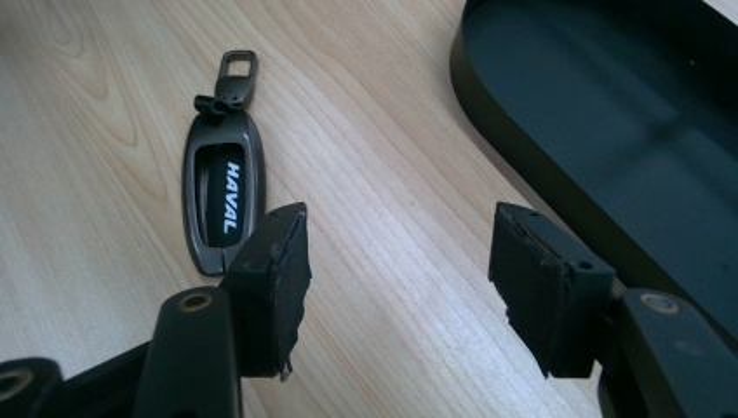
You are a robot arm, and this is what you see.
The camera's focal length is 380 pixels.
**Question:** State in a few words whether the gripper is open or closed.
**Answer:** It is open.

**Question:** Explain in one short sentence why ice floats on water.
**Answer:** Ice floats because it is less dense than liquid water.

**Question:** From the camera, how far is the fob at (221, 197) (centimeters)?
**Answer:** 19.2cm

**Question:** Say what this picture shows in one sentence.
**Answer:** A dark key fob marked HAVAL and a dark tray with a rounded end lie on a light wood-grain surface, with two black gripper fingers in the foreground.

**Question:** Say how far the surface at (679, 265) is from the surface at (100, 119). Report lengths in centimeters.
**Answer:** 33.0cm

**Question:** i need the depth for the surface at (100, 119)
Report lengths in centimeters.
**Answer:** 21.5cm

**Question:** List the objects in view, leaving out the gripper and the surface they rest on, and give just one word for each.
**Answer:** Fob, tray

